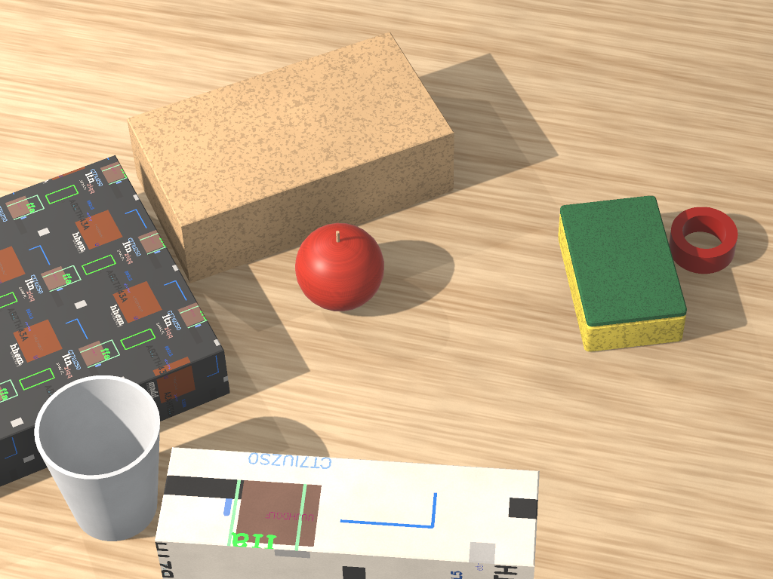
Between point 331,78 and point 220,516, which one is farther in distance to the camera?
point 331,78

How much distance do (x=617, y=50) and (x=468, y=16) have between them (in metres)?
0.126

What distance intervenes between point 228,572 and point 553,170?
602 mm

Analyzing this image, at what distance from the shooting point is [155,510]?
1377 mm

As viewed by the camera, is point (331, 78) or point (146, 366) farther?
point (331, 78)

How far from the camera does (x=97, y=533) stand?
135.7 centimetres

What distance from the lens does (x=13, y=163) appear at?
1.577m

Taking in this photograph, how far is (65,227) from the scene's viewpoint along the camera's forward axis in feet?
4.814

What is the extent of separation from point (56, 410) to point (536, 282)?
375 mm

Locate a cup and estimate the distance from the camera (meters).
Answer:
[103, 443], 1.374 meters

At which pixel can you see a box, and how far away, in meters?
[291, 154], 1.487 meters

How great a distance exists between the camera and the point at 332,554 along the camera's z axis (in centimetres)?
102.7

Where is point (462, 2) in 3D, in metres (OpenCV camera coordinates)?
(0.063, -0.237, 1.677)

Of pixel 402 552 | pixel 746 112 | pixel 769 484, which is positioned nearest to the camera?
pixel 402 552

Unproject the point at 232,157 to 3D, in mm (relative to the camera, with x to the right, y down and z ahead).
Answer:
(-113, -96, 1486)

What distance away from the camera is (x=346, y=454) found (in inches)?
55.31

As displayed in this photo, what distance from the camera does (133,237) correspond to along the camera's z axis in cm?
146.0

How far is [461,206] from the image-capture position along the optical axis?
1541 millimetres

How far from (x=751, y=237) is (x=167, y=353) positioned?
0.447 metres
